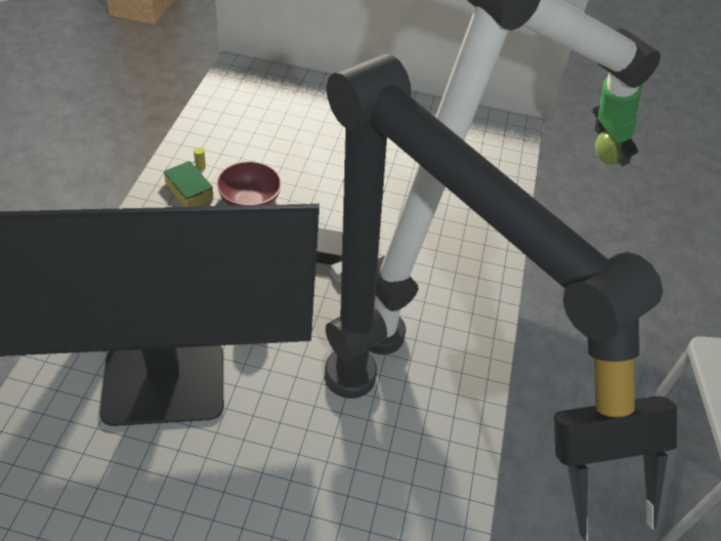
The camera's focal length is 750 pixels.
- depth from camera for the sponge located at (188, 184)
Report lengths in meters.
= 1.69
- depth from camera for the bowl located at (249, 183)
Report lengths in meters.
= 1.75
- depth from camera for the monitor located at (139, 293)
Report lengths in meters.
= 1.18
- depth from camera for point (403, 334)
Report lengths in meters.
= 1.47
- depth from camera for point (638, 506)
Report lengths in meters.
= 2.21
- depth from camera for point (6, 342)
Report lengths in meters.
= 1.24
